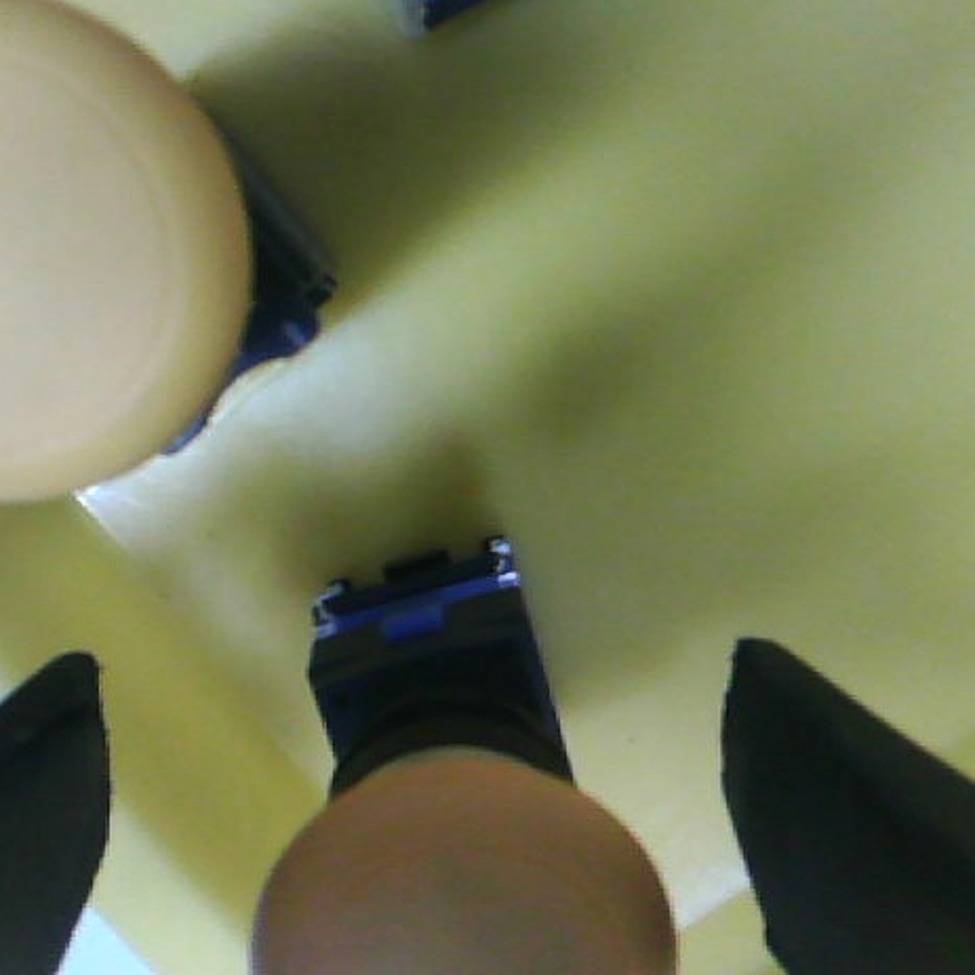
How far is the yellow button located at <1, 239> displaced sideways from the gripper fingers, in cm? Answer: Left by 3.4 centimeters
